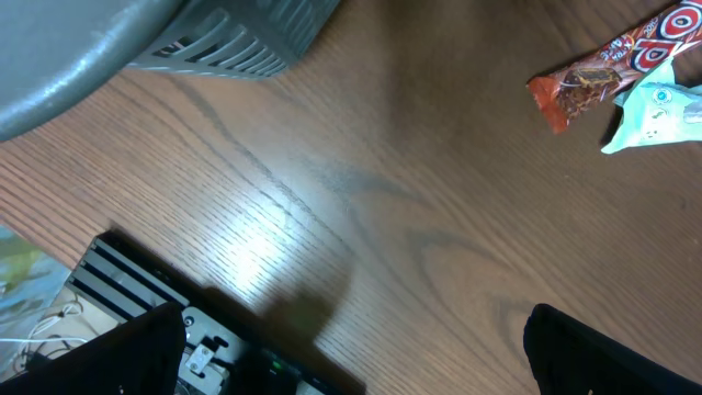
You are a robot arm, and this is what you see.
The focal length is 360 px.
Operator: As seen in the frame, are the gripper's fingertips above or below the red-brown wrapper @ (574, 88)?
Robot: below
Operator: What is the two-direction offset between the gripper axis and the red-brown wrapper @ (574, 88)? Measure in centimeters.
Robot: 18.9 cm right, 2.4 cm up
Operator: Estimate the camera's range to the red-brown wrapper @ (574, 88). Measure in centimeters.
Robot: about 30.4 cm
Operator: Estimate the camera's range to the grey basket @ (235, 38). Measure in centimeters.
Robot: about 14.2 cm
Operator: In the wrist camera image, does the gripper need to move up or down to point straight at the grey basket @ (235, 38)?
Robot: up
